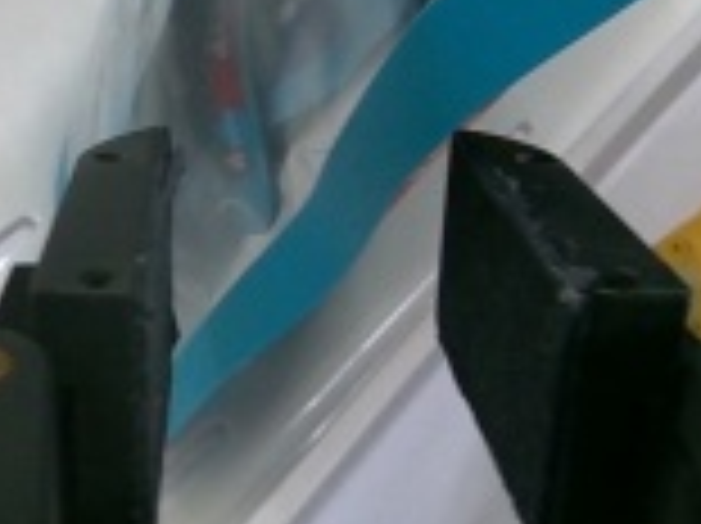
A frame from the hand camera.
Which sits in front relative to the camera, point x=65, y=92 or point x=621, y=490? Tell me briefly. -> Point x=621, y=490 is in front.
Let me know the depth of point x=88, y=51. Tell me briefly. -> Roughly 21.1 cm from the viewpoint.
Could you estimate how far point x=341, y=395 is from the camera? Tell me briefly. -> Close to 19.9 cm.
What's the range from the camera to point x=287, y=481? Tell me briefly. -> I'd estimate 15.0 cm.
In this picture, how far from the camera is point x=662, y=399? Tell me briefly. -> I'd say 8.2 cm.
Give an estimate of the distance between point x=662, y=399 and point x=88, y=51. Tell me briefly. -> Somewhere around 16.4 cm.
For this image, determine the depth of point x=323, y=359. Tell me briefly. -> Around 20.4 cm.
